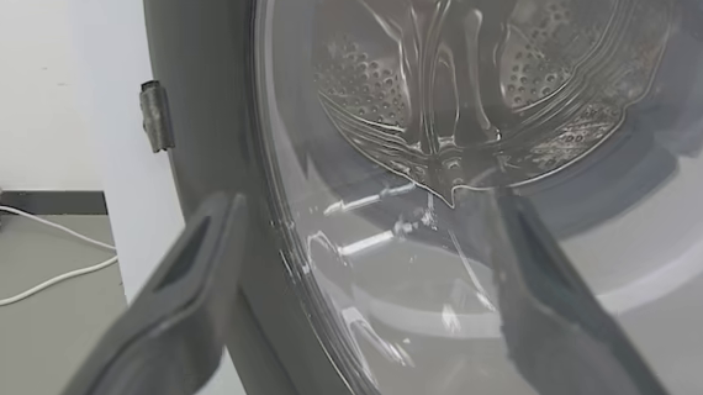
Depth-wise, which is further back, the spot at pixel column 35, row 90 or the spot at pixel column 111, row 133?
The spot at pixel column 35, row 90, I'd say.
Measure how much further back the spot at pixel column 59, row 62 is relative to the spot at pixel column 154, row 174.
575 millimeters behind.
Using depth, how far is the spot at pixel column 153, row 196 from the spot at pixel column 59, row 62?
About 699 millimeters apart.
